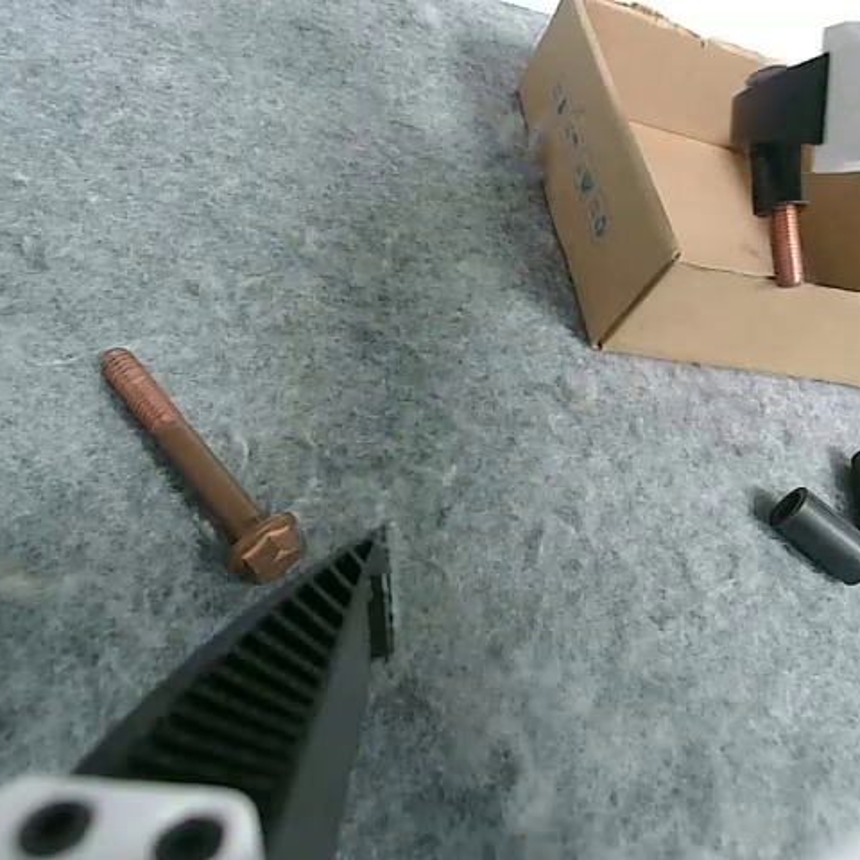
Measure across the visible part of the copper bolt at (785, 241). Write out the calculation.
Actual size ~ 2.8 cm
Edges: (781, 205), (790, 285)
Size in pixels = sqrt((790 - 781)**2 + (285 - 205)**2) = 81 px
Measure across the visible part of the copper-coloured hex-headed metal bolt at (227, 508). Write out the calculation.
Actual size ~ 6.0 cm
Edges: (127, 406), (287, 568)
Size in pixels = sqrt((287 - 127)**2 + (568 - 406)**2) = 228 px
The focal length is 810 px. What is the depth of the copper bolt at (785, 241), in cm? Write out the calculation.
Depth = focal length * actual size / size in pixels = 810 * 2.8 / 81 = 28.0 cm
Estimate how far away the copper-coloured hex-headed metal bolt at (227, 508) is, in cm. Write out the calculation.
Depth = focal length * actual size / size in pixels = 810 * 6.0 / 228 = 21.3 cm
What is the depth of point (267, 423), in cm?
22.9
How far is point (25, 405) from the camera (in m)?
0.205
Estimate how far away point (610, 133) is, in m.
0.297
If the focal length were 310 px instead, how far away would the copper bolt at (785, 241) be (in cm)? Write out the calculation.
Depth = focal length * actual size / size in pixels = 310 * 2.8 / 81 = 10.7 cm
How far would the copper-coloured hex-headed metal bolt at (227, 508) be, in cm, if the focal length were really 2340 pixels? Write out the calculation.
Depth = focal length * actual size / size in pixels = 2340 * 6.0 / 228 = 61.6 cm
